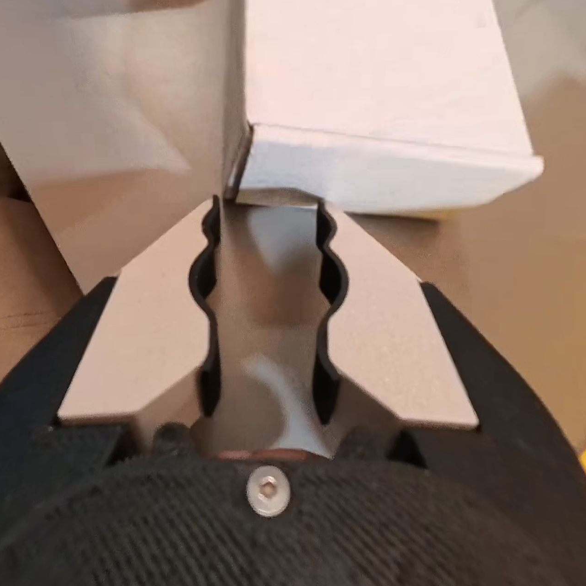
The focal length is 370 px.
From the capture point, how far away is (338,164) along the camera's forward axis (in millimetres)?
124

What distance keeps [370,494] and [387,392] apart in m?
0.020

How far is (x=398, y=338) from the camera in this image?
81mm

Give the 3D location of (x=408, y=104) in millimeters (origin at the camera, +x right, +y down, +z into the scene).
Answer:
(40, -67, 123)

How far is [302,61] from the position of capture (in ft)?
0.371

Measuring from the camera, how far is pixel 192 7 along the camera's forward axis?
6.48 inches

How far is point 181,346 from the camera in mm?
76

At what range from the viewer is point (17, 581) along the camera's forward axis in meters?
0.046

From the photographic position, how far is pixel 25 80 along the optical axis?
0.456ft

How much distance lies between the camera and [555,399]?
0.598 feet

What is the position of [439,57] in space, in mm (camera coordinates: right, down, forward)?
(55, -90, 131)

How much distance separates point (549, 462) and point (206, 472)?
0.171 feet

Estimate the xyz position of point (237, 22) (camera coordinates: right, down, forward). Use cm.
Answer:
(-2.2, -11.0, 13.3)

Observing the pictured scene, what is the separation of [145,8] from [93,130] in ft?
0.241

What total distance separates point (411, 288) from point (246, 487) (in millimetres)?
58

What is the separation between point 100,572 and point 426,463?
46 millimetres

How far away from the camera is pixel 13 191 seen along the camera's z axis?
228 millimetres
